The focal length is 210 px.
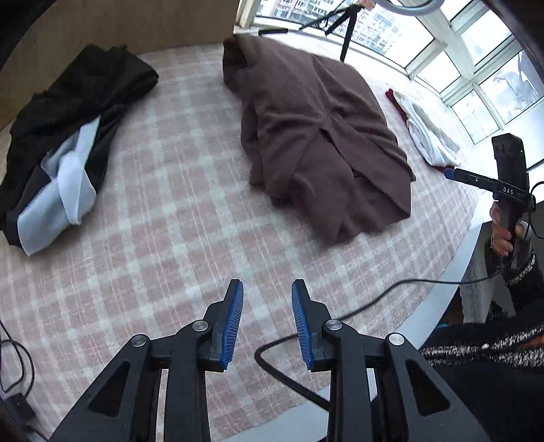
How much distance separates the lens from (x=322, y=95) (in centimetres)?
22.1

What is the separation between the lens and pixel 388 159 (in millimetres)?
247

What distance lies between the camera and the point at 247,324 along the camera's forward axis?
17.1 centimetres

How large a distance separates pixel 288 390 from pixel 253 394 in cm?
3.5

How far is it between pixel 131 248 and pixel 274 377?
0.580 ft

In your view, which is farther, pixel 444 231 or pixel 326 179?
pixel 444 231

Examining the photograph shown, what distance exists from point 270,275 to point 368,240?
0.427ft

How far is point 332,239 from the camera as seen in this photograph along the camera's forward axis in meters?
0.195

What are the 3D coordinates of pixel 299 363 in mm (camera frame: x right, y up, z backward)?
(29, -129, -168)

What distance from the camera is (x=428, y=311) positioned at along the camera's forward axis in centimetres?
22.1

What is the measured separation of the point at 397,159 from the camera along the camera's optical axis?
247mm

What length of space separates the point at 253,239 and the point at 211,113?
6.76 inches

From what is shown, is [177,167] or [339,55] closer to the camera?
[177,167]

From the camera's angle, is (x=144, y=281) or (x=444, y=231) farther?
(x=444, y=231)

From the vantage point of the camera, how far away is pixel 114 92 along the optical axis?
163 millimetres

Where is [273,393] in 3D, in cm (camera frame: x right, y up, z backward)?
(0.5, -15.7, -15.5)

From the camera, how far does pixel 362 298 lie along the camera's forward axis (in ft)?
0.678
